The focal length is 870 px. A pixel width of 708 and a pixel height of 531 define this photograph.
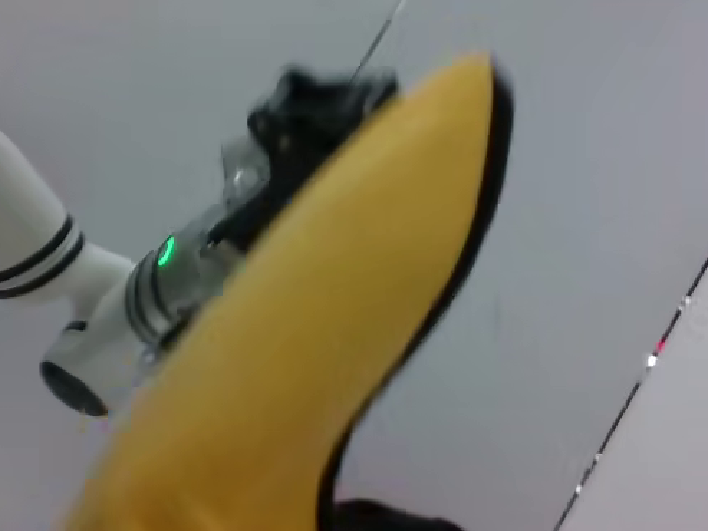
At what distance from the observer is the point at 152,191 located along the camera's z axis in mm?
724

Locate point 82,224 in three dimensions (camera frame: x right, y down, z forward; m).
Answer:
(-0.223, -0.034, 0.711)

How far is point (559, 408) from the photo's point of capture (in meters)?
0.810

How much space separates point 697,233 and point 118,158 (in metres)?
0.530

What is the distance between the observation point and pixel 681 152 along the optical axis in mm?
827

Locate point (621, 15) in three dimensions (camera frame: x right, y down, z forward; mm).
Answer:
(244, -230, 815)

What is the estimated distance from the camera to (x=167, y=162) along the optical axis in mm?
726

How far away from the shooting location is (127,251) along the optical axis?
28.31 inches

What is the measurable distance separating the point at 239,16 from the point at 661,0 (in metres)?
0.392

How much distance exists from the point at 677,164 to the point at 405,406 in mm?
339

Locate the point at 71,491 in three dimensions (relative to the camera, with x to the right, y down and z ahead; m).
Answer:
(-0.236, 0.189, 0.720)

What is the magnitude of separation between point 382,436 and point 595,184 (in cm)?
30.3

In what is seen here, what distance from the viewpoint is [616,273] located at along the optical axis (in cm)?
81.7

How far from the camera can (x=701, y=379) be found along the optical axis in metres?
0.769

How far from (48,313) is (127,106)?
18.3 centimetres

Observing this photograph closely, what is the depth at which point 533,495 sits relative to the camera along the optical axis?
808mm

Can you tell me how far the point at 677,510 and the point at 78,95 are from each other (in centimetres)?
60.0

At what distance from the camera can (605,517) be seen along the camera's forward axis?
79.1 centimetres
